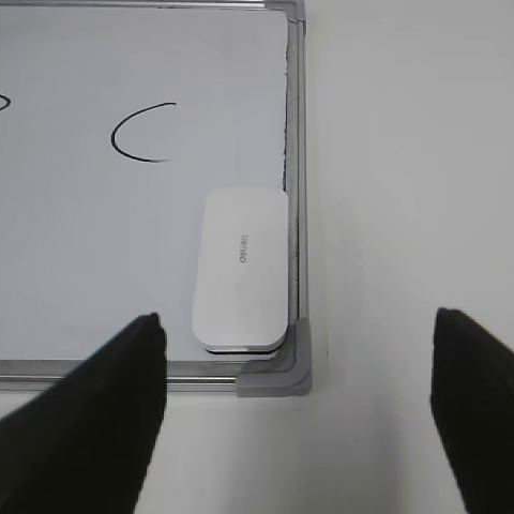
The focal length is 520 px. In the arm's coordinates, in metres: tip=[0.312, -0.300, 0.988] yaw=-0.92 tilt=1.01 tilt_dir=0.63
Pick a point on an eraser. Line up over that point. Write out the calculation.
Eraser: pixel (242, 271)
Spot straight below the gripper: (276, 490)
Gap right in the image ≈ -0.025 m
Gap up in the image ≈ 0.131 m
Image right, in the arm's axes = (cos(yaw), sin(yaw)) = (cos(-0.92), sin(-0.92)) = (0.606, -0.796)
Image up, in the arm's axes = (-sin(yaw), cos(yaw)) = (0.796, 0.606)
Move = gap right × image right + gap up × image up = -0.025 × (0.606, -0.796) + 0.131 × (0.796, 0.606) = (0.089, 0.099) m
Goal = tip + move = (0.312, -0.300) + (0.089, 0.099) = (0.401, -0.201) m
Length of the move = √(0.089² + 0.099²) = 0.133 m
Already lined up (within 0.02 m)? 0.133 ≥ 0.02, so no
